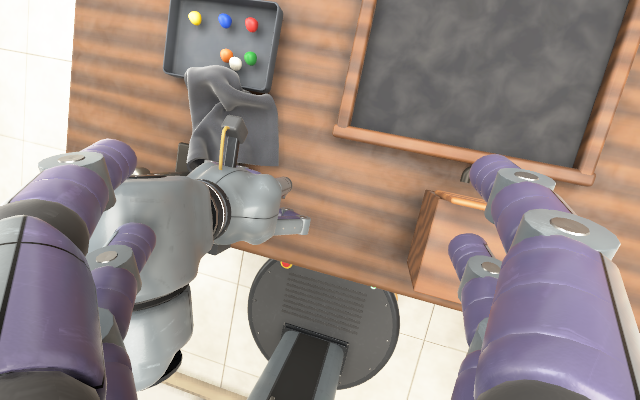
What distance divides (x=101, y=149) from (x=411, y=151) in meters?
0.431

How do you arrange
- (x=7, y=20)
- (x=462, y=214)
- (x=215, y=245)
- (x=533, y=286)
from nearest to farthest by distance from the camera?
(x=533, y=286), (x=215, y=245), (x=462, y=214), (x=7, y=20)

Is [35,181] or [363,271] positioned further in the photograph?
[363,271]

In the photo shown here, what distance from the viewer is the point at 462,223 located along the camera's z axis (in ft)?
1.263

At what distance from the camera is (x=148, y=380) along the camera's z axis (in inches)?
7.49

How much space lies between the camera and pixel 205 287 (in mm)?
1534

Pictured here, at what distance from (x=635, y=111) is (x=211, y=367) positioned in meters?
1.833

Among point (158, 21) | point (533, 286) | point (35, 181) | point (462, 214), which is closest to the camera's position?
point (533, 286)

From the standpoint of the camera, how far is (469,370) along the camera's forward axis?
3.72 inches

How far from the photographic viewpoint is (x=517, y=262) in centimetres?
7.2

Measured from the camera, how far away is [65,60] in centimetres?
153.6

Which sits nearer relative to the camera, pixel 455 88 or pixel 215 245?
pixel 215 245

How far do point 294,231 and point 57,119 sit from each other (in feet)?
6.112

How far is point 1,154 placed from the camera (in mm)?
1694

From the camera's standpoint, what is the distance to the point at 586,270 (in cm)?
6.3

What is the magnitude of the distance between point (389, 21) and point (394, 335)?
100.1cm

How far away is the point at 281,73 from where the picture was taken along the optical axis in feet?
1.746

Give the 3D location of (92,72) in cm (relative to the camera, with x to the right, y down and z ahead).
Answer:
(-45.5, -25.5, 60.8)

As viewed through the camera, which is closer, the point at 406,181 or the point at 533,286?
the point at 533,286

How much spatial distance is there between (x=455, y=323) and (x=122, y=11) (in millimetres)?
1494

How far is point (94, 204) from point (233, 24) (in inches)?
21.33

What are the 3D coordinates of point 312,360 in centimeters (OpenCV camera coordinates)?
(-2.5, 53.5, 101.5)

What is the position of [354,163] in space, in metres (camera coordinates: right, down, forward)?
(0.060, -0.063, 0.526)
